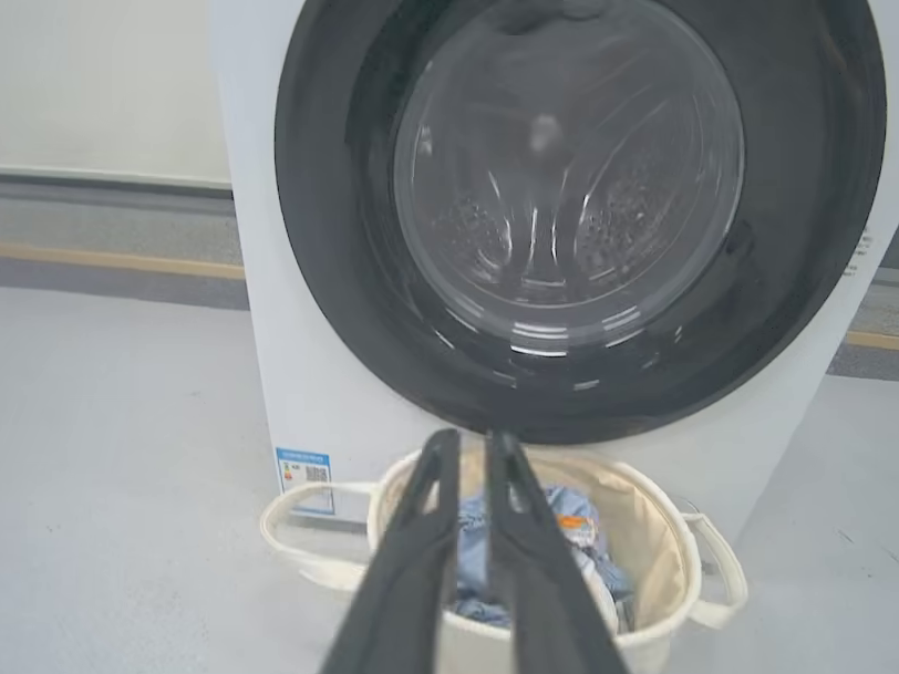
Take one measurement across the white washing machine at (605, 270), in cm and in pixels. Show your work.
Real size ≈ 59.3 cm
Endpoints: (246, 270), (875, 270)
Size in pixels = 875 − 246 = 629 px
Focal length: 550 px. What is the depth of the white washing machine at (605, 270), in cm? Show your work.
Depth = focal length × real size / size in pixels = 550 × 59.3 / 629 = 51.9 cm
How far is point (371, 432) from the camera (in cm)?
64.0
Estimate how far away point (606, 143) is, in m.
0.462
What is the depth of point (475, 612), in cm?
49.5
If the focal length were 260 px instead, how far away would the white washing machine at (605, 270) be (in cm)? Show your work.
Depth = focal length × real size / size in pixels = 260 × 59.3 / 629 = 24.5 cm
